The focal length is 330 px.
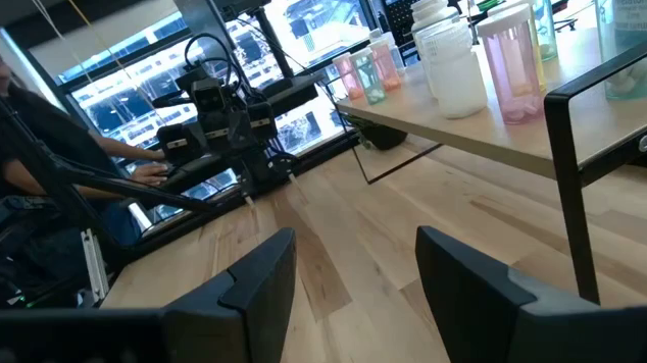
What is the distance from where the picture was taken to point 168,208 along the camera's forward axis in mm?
834

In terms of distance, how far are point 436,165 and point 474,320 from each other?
1.555 feet

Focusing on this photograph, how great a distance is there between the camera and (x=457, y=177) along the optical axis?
463 mm

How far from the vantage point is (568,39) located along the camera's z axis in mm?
292

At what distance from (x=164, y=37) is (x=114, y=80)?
0.599 metres

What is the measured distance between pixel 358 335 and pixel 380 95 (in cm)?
27.5

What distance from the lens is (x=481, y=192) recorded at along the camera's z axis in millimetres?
409

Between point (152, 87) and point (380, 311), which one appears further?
point (152, 87)

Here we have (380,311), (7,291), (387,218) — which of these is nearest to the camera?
(380,311)

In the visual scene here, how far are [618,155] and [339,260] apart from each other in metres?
0.311

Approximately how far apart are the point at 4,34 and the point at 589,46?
383.6 centimetres

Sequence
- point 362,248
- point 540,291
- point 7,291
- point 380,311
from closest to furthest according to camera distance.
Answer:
point 540,291 → point 380,311 → point 362,248 → point 7,291

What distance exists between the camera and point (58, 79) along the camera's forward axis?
9.518ft

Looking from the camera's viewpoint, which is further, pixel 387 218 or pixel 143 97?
pixel 143 97

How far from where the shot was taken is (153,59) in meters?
3.046

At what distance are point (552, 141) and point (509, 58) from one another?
6.4cm

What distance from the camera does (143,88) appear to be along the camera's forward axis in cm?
309.7

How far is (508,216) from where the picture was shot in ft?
1.155

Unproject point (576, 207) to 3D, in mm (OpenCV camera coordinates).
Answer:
(116, 12, 148)

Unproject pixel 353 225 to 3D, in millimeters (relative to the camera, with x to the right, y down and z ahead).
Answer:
(43, 62, 466)

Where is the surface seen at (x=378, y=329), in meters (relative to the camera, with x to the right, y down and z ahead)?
(0.049, 0.133, 0.294)

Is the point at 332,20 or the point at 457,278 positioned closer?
the point at 457,278

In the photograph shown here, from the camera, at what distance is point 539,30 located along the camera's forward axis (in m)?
0.268
